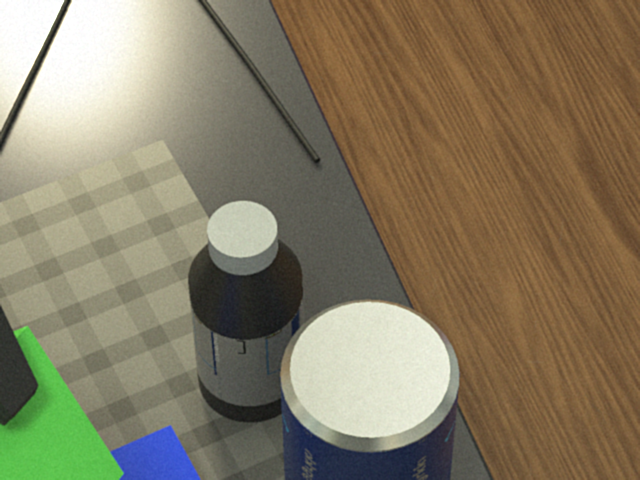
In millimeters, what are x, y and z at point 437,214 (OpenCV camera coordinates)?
(106, -23, 1827)

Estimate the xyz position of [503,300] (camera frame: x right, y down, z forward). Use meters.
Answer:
(0.161, 0.053, 1.771)

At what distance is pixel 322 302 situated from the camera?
3.236 ft

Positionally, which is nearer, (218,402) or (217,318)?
(217,318)

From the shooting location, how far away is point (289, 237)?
1.010 meters

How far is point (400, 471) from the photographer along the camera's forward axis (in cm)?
83.3

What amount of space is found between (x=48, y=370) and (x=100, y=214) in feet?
1.272

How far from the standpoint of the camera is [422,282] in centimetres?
178.3

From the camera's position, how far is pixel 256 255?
33.77 inches

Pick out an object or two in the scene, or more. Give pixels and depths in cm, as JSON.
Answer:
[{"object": "can", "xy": [369, 396], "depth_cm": 82.5}]

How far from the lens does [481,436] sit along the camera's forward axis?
1.691m

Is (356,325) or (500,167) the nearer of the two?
(356,325)

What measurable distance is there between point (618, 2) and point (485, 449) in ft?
1.725

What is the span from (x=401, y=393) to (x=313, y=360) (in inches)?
1.55

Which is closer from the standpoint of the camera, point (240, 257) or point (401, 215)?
point (240, 257)

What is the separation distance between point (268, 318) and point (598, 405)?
0.873m

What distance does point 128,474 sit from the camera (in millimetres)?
867

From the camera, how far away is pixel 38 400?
62.8 centimetres
